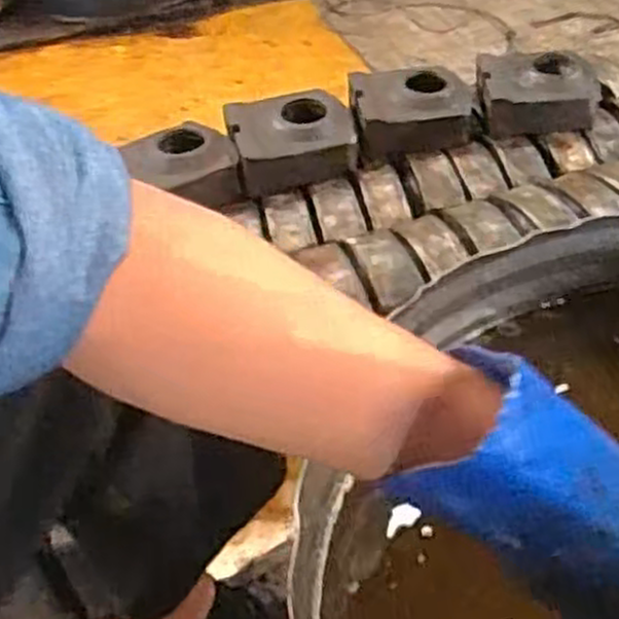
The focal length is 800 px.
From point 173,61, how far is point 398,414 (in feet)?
6.481

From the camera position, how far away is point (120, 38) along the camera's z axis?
91.86 inches

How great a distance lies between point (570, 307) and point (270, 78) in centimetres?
150.3

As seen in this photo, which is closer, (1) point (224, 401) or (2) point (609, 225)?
(1) point (224, 401)

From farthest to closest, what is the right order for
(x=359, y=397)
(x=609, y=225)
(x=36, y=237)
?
(x=609, y=225) > (x=359, y=397) > (x=36, y=237)

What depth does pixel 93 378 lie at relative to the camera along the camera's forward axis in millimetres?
391

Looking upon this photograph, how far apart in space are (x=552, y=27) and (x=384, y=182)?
1.100m

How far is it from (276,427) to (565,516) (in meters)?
0.132

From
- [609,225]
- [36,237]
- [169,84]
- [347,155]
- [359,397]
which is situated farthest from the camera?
[169,84]

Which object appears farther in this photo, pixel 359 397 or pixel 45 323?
pixel 359 397

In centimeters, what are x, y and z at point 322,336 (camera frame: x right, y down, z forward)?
(0.6, 1.1, 36.7)

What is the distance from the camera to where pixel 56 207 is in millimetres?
326

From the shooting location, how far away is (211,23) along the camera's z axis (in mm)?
2300

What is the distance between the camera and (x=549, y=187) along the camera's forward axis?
3.940ft

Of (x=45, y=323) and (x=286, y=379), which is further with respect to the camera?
(x=286, y=379)

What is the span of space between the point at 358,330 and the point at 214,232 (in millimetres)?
80

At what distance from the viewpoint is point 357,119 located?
1.253 metres

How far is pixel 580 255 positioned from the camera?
72.1 centimetres

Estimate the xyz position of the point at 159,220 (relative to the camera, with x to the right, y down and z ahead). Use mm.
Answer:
(-67, -42, 369)

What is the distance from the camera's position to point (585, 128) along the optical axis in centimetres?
122.8

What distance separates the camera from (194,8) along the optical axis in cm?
233.5

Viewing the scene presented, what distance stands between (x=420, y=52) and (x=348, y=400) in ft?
6.177

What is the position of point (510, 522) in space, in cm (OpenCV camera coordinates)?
(8.7, 9.0, 35.6)
